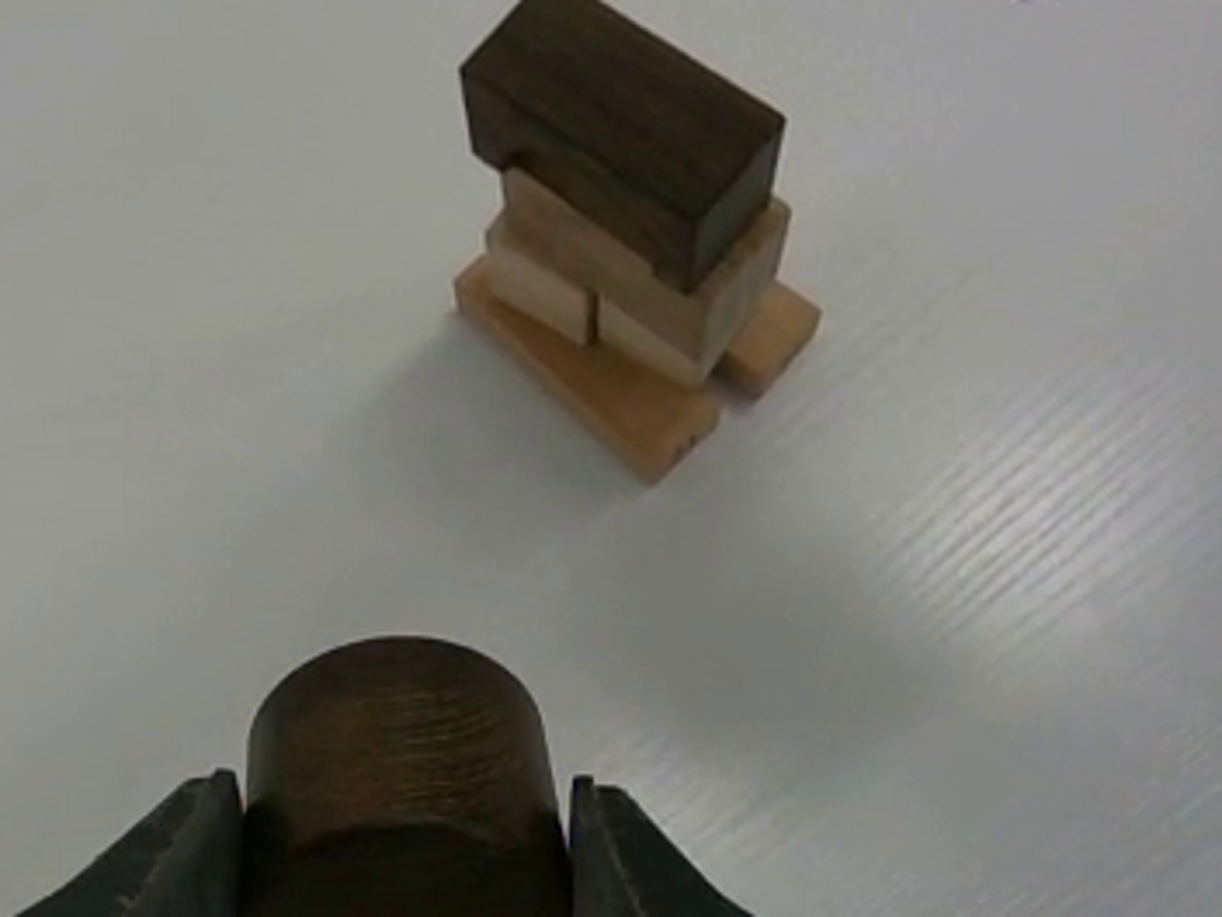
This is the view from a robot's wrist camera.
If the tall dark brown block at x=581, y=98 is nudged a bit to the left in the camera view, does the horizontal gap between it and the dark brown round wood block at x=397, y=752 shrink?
yes
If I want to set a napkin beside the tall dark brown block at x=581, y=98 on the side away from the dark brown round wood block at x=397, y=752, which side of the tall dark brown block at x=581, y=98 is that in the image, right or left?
right
